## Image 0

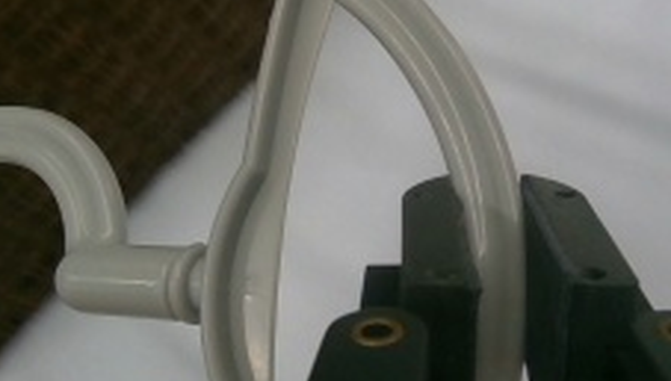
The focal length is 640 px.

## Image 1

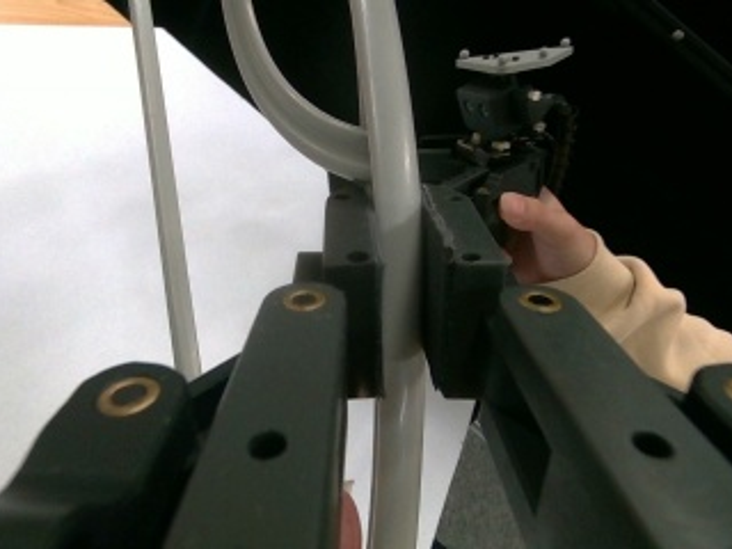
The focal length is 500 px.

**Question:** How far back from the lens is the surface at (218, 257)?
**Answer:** It's about 364 mm away.

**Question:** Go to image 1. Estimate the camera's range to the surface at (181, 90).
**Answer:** Roughly 497 mm.

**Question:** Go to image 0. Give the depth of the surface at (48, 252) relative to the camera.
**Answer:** Close to 277 mm.

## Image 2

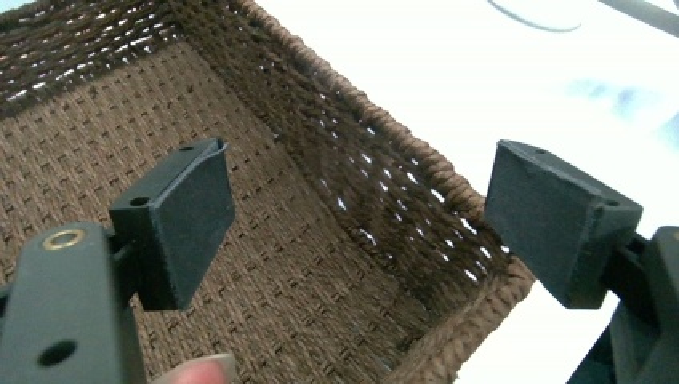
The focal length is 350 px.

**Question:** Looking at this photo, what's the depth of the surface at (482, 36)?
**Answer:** Roughly 375 mm.

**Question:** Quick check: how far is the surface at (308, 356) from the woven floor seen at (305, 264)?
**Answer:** Straight line: 56 mm.

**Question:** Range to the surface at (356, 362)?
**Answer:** 203 mm.

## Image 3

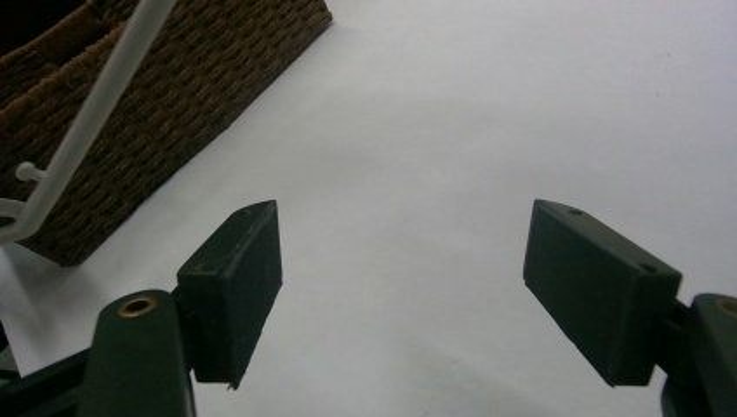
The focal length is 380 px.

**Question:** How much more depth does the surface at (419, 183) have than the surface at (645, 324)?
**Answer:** About 181 mm.

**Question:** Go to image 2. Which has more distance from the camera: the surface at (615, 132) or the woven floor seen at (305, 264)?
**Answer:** The surface at (615, 132), it's more distant.

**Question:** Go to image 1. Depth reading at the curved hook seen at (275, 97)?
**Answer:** Depth: 129 mm.

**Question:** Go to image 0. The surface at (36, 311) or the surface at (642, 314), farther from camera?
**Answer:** The surface at (36, 311), by depth.

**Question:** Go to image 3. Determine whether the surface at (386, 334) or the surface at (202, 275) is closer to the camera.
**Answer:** The closer one is the surface at (202, 275).

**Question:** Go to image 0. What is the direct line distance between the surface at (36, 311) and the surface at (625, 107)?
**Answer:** ~250 mm

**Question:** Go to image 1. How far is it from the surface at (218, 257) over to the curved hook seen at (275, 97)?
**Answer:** I'd say 251 mm.

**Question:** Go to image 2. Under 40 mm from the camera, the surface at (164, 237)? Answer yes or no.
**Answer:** no

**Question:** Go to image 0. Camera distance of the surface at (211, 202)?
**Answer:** It's roughly 277 mm from the lens.

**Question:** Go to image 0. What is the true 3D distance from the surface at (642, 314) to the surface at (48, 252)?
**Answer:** It comes to 256 mm.

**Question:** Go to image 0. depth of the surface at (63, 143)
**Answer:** It's about 106 mm away.

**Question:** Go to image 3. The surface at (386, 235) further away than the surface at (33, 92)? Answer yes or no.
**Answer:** no

